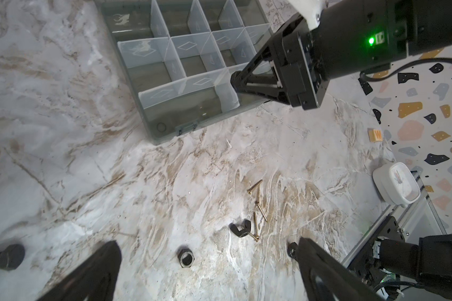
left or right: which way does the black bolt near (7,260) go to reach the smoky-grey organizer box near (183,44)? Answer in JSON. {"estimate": "right"}
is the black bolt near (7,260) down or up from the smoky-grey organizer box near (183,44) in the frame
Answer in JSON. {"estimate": "down"}
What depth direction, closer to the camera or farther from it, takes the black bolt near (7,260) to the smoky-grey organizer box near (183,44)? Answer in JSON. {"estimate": "farther"}
